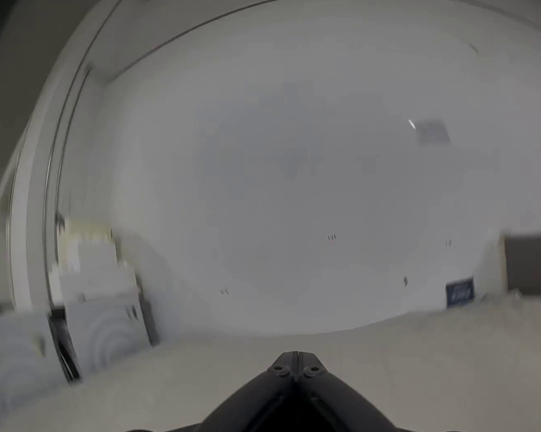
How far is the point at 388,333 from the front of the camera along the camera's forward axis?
2.723 feet

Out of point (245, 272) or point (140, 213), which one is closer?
point (245, 272)

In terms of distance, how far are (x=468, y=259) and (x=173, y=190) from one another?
5.911 ft

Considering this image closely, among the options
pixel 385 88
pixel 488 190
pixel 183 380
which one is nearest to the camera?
pixel 183 380

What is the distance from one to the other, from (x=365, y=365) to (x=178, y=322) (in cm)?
116.3

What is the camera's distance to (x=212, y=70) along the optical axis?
1.604 meters

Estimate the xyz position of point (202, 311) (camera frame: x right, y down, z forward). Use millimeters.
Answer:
(-417, 555, 1266)

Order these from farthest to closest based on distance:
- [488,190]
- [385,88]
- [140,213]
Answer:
1. [140,213]
2. [385,88]
3. [488,190]

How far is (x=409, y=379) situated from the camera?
44.3cm

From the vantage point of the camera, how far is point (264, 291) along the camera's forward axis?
1174 millimetres

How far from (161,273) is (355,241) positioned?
121.6 cm

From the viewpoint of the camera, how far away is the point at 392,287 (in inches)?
38.81

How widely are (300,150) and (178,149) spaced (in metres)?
0.857

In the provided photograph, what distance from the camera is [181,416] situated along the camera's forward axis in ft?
1.474

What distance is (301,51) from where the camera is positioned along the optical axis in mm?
1405

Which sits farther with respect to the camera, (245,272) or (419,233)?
(245,272)

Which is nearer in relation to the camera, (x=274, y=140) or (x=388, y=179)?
(x=388, y=179)

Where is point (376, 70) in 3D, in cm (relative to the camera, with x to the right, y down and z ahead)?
(63.7, -98.0, 122.2)

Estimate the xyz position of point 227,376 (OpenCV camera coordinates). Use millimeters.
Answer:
(-177, 582, 706)

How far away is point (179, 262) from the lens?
136.6 centimetres

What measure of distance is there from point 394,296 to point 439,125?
102.0cm

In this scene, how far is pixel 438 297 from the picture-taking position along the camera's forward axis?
0.902 meters

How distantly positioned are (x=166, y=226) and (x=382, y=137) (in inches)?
55.51
